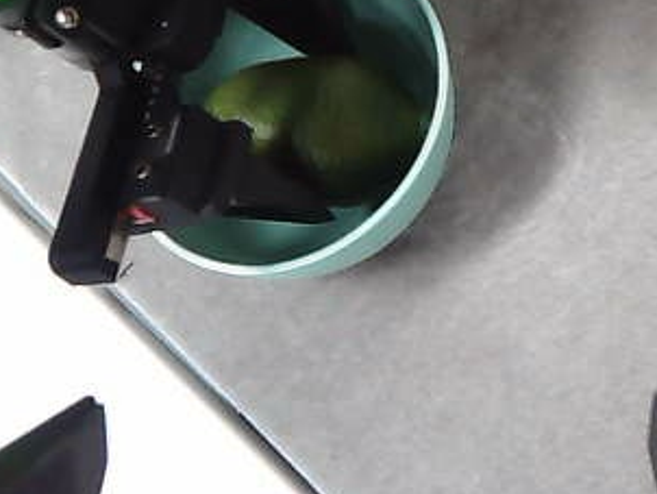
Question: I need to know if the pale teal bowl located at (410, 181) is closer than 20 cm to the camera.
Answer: No.

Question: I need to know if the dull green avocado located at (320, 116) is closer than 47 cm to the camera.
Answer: Yes.

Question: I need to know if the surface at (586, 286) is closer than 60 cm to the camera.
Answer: Yes.

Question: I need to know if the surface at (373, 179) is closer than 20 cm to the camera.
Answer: No.

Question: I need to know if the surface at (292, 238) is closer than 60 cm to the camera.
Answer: Yes.

